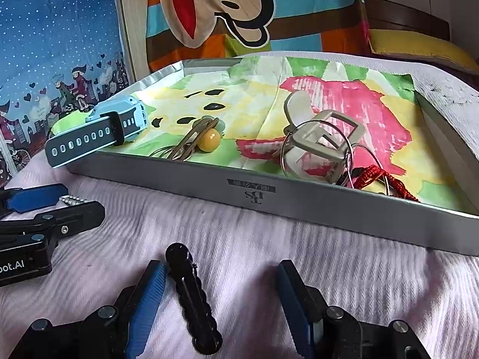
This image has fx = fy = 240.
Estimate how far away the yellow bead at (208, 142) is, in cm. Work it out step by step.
Physical span ≈ 1.8 cm
Opposite edges: (201, 150), (218, 133)
Span in the image = √((218 - 201)² + (150 - 133)²) = 24 px
Depth = focal length · physical span / span in the image = 240 · 1.8 / 24 = 18.0 cm
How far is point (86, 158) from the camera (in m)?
0.158
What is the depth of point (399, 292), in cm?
8.4
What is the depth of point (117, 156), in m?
0.140
